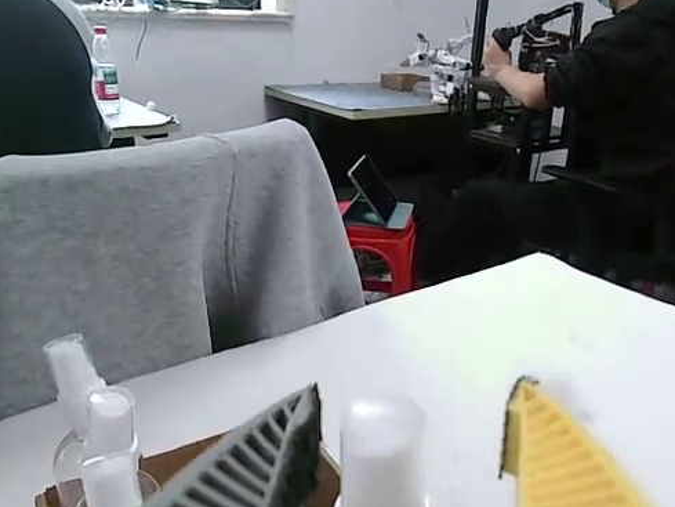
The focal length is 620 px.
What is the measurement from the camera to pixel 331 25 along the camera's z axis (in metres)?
2.853

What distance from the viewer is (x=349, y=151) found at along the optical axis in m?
2.583

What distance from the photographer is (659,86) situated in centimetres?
142.5

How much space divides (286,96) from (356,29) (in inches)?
22.13

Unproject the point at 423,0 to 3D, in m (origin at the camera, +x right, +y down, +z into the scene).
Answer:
(0.409, -1.201, 2.997)

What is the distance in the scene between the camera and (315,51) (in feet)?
9.351

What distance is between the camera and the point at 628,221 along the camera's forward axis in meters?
1.488

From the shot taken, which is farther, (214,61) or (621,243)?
(214,61)

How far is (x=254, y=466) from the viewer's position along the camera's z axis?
99mm

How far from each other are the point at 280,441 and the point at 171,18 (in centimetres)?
274.2

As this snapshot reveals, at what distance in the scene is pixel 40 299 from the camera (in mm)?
527

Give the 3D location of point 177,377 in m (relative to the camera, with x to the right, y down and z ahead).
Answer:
(-0.155, 0.121, 0.611)

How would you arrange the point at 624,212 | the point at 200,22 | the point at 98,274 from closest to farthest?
the point at 98,274, the point at 624,212, the point at 200,22

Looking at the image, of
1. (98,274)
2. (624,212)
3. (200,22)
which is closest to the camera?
(98,274)

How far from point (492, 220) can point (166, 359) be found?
1238mm

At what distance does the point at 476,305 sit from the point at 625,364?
0.183 m

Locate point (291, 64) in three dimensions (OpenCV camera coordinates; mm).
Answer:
(-201, -841, 2825)

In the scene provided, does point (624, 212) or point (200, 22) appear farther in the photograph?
point (200, 22)

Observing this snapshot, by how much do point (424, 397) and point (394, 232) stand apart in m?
1.091

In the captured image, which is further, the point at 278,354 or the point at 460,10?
the point at 460,10

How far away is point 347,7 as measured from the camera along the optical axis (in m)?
2.863

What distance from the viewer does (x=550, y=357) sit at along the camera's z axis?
649 mm

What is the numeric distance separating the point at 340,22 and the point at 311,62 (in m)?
0.225
